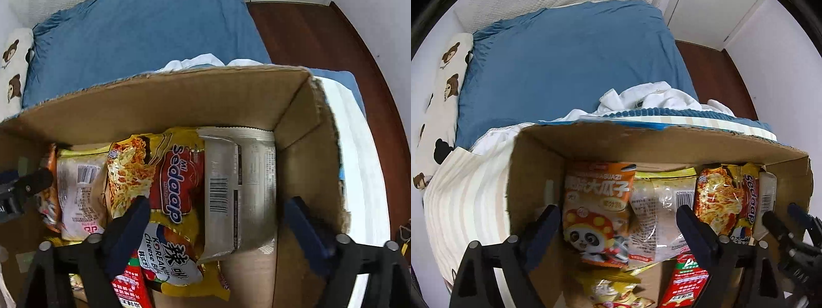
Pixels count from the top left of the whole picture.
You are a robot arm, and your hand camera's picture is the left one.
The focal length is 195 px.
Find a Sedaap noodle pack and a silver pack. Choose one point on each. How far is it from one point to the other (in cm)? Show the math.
Sedaap noodle pack: at (169, 183), depth ≈ 15.4 cm
Silver pack: at (245, 183), depth ≈ 14.3 cm
Gap in the image plane ≈ 6.0 cm
Depth gap = 15.4 − 14.3 = 1.1 cm
Total distance = √(gap in the image plane² + depth gap²) = √(6.0² + 1.1²) = 6.1 cm
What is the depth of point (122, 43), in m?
0.773
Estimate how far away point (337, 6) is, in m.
1.162
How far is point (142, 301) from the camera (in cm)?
15.3
